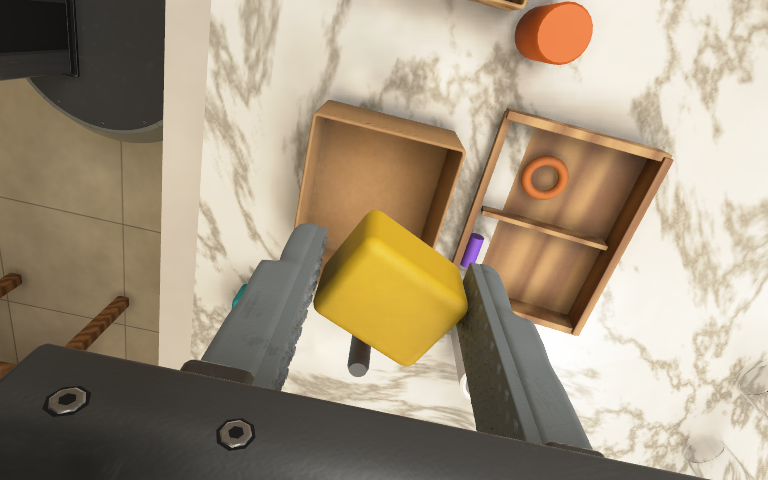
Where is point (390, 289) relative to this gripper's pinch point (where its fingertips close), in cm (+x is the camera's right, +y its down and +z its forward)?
(-0.1, 0.4, -2.4)

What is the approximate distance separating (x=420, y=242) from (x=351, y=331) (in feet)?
0.121

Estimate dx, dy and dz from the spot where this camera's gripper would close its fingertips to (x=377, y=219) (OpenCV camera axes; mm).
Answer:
(-5, -17, -15)

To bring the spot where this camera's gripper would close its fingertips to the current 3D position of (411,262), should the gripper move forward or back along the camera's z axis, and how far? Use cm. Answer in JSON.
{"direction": "back", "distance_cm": 2.4}

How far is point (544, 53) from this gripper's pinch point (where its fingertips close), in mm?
269

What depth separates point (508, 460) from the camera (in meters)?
0.062

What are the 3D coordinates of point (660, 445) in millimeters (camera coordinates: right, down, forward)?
(382, 284, 605)

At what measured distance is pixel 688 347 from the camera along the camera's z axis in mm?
532

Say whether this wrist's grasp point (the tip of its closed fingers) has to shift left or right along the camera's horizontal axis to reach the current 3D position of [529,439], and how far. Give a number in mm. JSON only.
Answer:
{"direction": "right", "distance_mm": 25}

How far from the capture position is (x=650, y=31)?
0.387 meters

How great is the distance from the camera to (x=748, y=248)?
0.473 meters

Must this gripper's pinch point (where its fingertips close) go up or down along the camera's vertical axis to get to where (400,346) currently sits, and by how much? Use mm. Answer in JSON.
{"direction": "down", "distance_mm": 23}

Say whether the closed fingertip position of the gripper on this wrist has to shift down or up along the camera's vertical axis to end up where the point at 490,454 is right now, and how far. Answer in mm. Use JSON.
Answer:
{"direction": "down", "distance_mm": 20}

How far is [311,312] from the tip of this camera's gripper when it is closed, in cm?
39.4

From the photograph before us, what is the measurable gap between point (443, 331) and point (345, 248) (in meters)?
0.040

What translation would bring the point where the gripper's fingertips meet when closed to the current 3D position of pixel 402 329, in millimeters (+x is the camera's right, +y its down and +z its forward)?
(3, 17, -18)

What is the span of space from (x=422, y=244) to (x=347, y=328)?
3.7 cm

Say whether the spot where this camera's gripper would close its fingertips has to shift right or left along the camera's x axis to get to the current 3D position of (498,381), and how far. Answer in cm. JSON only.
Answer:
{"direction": "right", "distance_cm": 2.4}

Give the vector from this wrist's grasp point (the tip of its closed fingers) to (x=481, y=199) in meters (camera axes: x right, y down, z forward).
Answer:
(0.096, -0.051, 0.292)

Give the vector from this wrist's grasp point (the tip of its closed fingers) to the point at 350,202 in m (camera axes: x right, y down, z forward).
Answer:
(-0.038, -0.050, 0.310)
